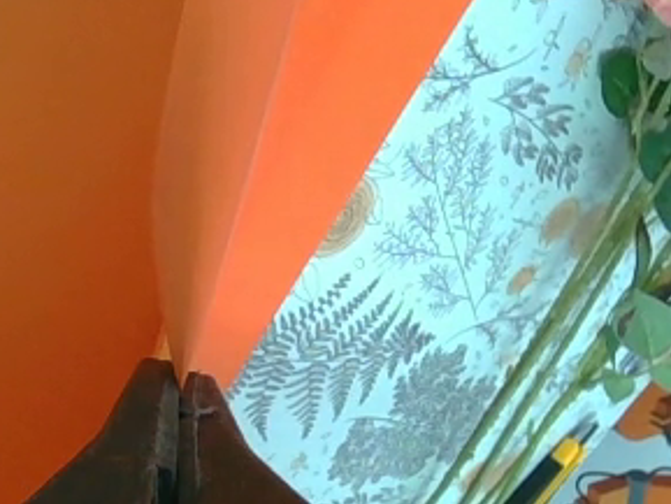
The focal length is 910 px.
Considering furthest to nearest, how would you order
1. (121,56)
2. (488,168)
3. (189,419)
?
1. (488,168)
2. (121,56)
3. (189,419)

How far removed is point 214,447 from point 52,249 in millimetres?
174

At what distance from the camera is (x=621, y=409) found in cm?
77.0

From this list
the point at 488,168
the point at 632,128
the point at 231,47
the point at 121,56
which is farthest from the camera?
the point at 632,128

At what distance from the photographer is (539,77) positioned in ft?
1.416

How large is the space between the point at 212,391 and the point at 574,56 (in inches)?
13.93

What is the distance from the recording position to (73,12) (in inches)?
9.21

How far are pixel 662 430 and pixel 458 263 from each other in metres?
0.437

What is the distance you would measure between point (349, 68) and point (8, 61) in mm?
94

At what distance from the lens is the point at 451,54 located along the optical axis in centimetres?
38.2

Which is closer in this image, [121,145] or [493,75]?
[121,145]

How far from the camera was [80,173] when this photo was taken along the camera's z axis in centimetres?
25.5

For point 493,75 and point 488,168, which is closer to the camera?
point 493,75

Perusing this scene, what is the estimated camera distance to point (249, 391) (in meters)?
0.421

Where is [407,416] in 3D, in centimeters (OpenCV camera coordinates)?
(4.0, 9.5, 53.8)

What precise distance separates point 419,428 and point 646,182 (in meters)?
0.186

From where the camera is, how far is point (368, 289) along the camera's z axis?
437 millimetres

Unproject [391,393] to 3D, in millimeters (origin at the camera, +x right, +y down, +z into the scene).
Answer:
(29, 77, 509)

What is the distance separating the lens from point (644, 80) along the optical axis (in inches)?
18.14

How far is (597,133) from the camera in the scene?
0.494m

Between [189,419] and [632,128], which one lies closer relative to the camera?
[189,419]

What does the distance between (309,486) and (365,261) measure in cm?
15.6

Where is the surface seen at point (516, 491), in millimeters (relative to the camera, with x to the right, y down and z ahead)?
(134, 182, 719)
